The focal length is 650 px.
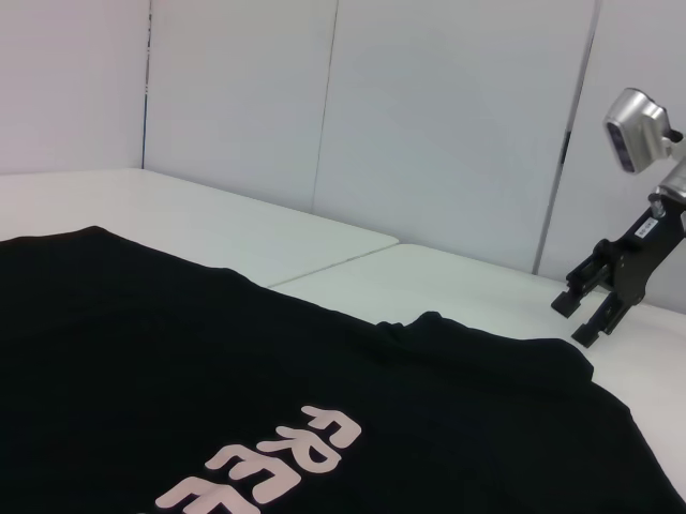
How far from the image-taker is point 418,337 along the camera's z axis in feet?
1.96

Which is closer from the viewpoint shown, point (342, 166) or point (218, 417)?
point (218, 417)

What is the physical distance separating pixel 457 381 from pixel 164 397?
0.758 feet

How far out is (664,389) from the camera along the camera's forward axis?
58.9 cm

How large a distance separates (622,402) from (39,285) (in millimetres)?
517

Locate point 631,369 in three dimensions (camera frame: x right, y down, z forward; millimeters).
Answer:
(279, 103, 622)

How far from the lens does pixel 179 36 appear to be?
1148 mm

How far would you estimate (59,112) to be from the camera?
1068mm

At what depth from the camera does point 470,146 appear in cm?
93.3

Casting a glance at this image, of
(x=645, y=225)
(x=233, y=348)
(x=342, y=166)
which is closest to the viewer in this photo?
(x=233, y=348)

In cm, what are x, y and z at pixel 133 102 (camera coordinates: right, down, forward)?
(-36.3, -28.7, 118.2)

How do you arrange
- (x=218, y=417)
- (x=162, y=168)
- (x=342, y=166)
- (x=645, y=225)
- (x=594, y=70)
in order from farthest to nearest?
1. (x=162, y=168)
2. (x=342, y=166)
3. (x=594, y=70)
4. (x=645, y=225)
5. (x=218, y=417)

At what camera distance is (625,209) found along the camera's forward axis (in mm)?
847

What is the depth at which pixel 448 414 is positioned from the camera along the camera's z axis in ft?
1.57

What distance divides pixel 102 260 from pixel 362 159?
0.47 metres

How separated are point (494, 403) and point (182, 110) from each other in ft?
2.84

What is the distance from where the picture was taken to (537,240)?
90.8cm

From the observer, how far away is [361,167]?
1026 millimetres

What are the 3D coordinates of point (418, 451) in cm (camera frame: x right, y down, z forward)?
(5.4, 12.5, 42.9)

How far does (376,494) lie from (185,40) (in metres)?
0.96

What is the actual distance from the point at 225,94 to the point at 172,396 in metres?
0.78

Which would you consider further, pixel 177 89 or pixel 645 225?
pixel 177 89

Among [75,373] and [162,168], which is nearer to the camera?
[75,373]
